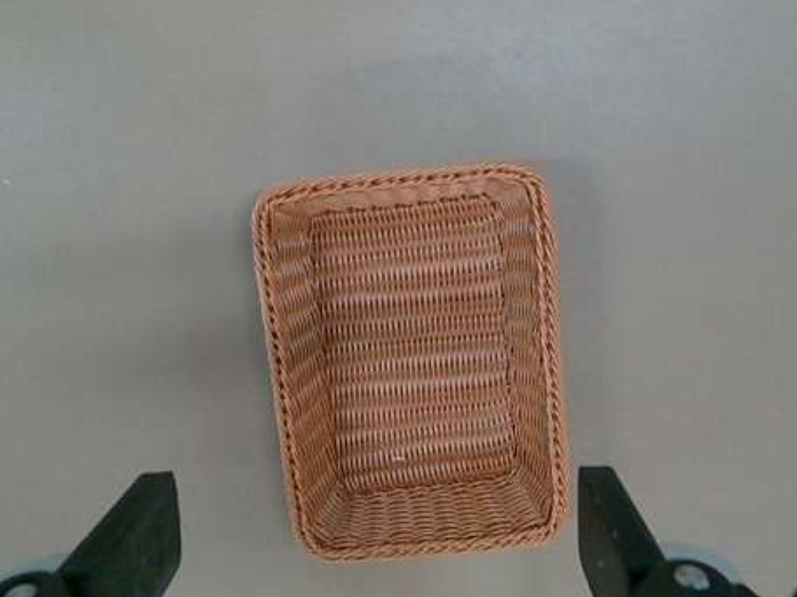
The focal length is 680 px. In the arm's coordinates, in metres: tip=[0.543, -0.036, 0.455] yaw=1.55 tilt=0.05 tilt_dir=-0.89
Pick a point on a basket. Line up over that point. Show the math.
Basket: at (407, 284)
Spot straight below the gripper: (427, 227)
Offset right in the image ≈ -0.019 m
Offset up in the image ≈ -0.051 m
Image right, in the arm's axes = (cos(yaw), sin(yaw)) = (cos(1.55), sin(1.55)) = (0.021, 1.000)
Image up, in the arm's axes = (-sin(yaw), cos(yaw)) = (-1.000, 0.021)
Move = offset right * image right + offset up * image up = -0.019 * (0.021, 1.000) + (-0.051) * (-1.000, 0.021) = (0.051, -0.020) m
Target = tip + move = (0.543, -0.036) + (0.051, -0.020) = (0.594, -0.056) m
Length of the move = sqrt(0.051^2 + (-0.020)^2) = 0.055 m
Lined up before moving (within 0.02 m)? 0.055 >= 0.02, so no
